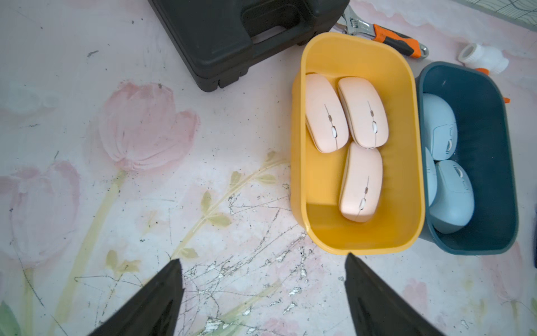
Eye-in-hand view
Input: Am I, at my fingertips, closer than 17cm to the dark blue bin at pixel (x=470, y=92)? Write 1 for yes and 0 for no.
Output: 0
Input: Needed: the hand-frame displacement taking the fingertips to the yellow bin at pixel (x=338, y=56). Answer in centimetres. Count left and up and forward as positive.
Output: (-10, +9, +24)
